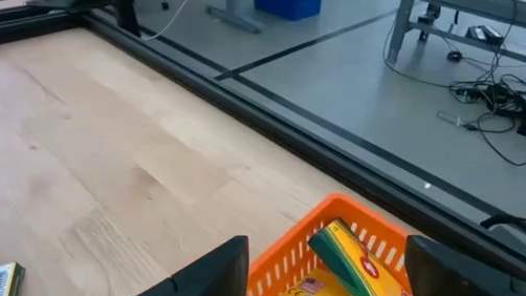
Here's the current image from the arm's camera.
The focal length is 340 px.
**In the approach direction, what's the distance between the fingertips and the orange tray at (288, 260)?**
0.073 m

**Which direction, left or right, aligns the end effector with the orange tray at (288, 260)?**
left

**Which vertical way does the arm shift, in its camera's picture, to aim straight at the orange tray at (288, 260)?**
down

